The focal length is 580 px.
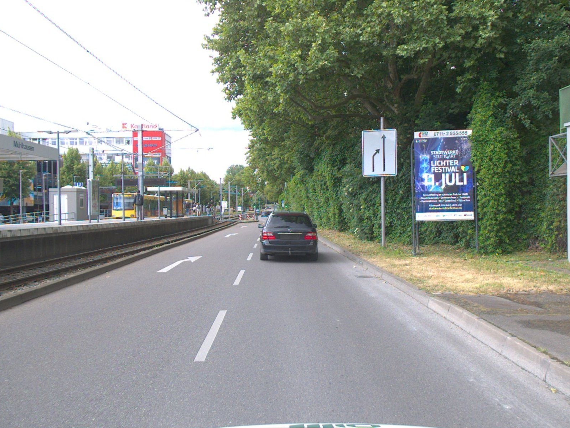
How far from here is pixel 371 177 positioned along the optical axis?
77.6ft

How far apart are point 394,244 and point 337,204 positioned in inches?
434

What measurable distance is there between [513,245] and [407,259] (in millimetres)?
3648

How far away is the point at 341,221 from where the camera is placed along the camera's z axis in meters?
33.2

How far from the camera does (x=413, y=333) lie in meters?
7.18

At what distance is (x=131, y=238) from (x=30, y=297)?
23943 millimetres

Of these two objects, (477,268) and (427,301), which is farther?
(477,268)

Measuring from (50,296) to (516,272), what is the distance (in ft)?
29.8

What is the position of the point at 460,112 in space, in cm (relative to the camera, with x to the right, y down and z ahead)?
(689, -379, 2231)

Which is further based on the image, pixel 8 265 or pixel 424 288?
pixel 8 265

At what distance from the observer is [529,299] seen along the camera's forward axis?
8.77 meters

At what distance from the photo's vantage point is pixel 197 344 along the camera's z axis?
22.3 feet

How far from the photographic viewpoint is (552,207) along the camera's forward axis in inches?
653

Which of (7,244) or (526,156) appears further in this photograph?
(7,244)

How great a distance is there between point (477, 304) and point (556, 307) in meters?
1.08

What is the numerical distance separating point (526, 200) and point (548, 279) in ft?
24.5

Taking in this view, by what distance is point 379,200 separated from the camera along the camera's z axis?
77.0 feet

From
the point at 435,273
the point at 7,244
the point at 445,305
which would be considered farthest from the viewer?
the point at 7,244

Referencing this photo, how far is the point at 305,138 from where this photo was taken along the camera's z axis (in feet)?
132

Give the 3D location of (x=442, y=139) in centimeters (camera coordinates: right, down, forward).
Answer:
(487, -218, 1761)

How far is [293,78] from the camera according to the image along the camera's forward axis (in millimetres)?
17456

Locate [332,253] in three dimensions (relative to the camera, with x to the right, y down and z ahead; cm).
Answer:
(170, 133, 2062)

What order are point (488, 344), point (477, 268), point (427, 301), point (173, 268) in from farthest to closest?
point (173, 268), point (477, 268), point (427, 301), point (488, 344)
